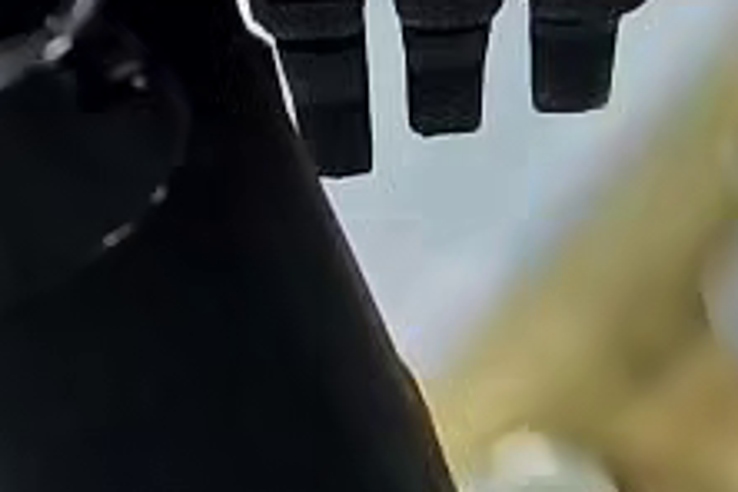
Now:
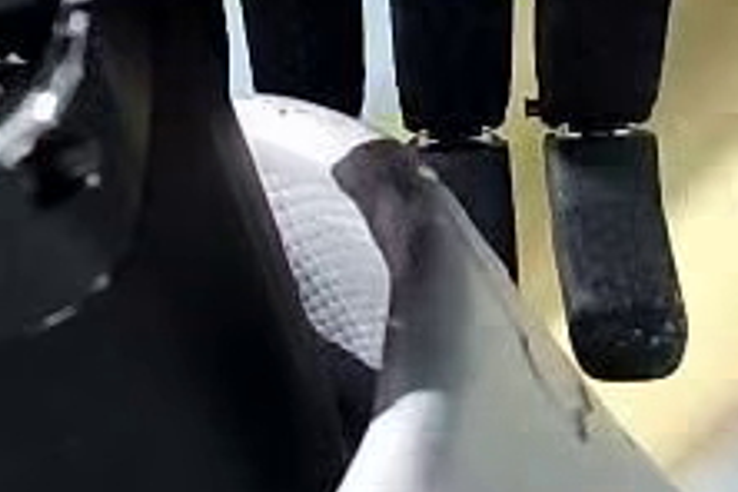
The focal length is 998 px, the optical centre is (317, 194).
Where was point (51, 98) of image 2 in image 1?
moved
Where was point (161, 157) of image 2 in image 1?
on the gripper
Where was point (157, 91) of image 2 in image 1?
on the gripper
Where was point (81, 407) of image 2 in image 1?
on the gripper
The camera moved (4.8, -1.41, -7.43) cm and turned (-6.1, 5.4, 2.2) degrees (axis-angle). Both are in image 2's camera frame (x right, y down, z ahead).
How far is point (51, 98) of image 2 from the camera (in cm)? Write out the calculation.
In image 1: it moved, so can't triangulate
Depth by eye ≈ 5.3 cm
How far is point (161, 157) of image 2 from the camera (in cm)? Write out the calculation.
In image 1: it moves with the camera, so can't triangulate
Depth by eye ≈ 6.0 cm
